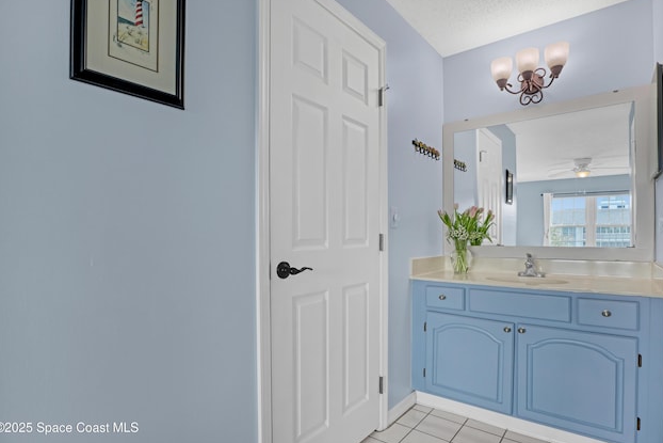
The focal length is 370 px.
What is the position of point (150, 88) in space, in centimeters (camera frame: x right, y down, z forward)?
(-52, -38, 107)

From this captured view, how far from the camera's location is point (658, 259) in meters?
2.03

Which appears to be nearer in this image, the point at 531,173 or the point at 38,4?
the point at 38,4

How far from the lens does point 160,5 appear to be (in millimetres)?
1088

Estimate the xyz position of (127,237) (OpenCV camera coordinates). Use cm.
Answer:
(-56, 4, 102)

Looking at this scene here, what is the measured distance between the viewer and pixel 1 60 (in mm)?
817

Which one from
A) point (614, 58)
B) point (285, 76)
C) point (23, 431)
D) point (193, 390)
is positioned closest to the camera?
point (23, 431)

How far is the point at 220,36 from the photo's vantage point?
127 cm

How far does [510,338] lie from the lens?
2.09 meters

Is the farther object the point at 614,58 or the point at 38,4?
the point at 614,58

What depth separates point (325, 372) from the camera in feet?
5.70

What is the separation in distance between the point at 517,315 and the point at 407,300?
2.11ft

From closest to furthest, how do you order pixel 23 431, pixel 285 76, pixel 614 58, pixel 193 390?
pixel 23 431, pixel 193 390, pixel 285 76, pixel 614 58

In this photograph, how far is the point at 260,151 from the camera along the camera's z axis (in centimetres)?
141

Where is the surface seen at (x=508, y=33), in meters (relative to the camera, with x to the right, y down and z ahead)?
(1.24, -1.31, 2.57)

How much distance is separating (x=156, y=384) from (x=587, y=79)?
2.86m

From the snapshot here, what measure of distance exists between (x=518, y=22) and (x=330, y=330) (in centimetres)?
231

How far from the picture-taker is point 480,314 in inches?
86.6

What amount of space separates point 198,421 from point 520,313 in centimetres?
172

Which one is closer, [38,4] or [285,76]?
[38,4]

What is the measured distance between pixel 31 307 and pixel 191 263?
0.41 meters

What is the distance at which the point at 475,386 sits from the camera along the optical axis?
2202mm

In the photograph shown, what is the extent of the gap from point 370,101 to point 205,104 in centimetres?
108
